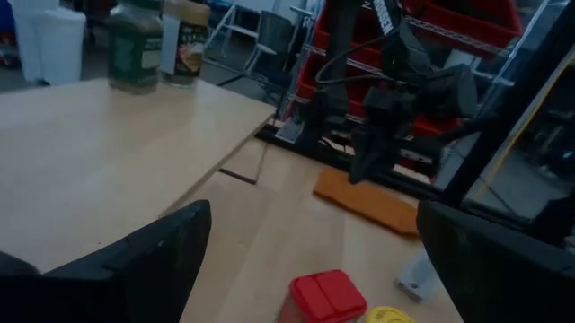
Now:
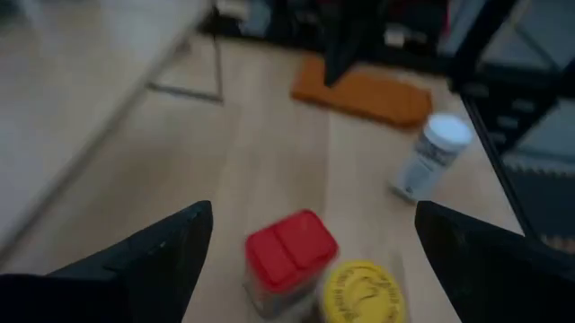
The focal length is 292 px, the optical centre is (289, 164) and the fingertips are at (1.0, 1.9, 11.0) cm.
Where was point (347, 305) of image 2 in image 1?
out of view
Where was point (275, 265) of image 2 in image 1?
[317, 304]
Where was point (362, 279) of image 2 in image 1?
[394, 320]
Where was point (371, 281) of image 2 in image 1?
[401, 322]
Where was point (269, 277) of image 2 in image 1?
[313, 313]
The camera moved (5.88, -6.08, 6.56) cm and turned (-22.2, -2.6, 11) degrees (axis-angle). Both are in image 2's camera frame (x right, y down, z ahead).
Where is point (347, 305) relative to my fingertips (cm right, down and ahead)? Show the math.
Same point in image 1: out of view, so can't triangulate
Depth: about 16.6 cm
Right of the camera = (x - centre x) * depth / focal length = (347 - 289) * 16.6 / 292 = 3.3 cm
Down from the camera = (y - centre y) * depth / focal length = (305 - 164) * 16.6 / 292 = 8.0 cm
Offset = (right, down, depth) - fingertips = (3.3, 8.0, 16.6) - (1.0, 1.9, 11.0) = (2.3, 6.1, 5.6) cm
If I closed now, would that point be between the fingertips? no
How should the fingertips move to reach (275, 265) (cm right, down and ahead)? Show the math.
Same point in image 1: (317, 304)
Lens distortion: small
Without the rotation = (317, 304) rotated by (22.2, 2.6, -11) degrees = (341, 174)
Parallax in y = 174 - 265 = -91 px
Pixels from centre = 174 - 164 = 10 px
Depth = (focal length * move down - pixels from centre * move ahead) / parallax = (292 * (-6.08) - 10 * 6.56) / (-91) = (-1775.36 - 65.6) / (-91) = -1840.96 / (-91) = 20.2 cm
Right of the camera = (x - centre x) * depth / focal length = (275 - 289) * 20.2 / 292 = -1.0 cm
Down from the camera = (y - centre y) * depth / focal length = (265 - 164) * 20.2 / 292 = 7.0 cm
Offset = (right, down, depth) - fingertips = (-1.0, 7.0, 20.2) - (1.0, 1.9, 11.0) = (-2.0, 5.1, 9.2) cm
If I closed now, would that point be between the fingertips? no
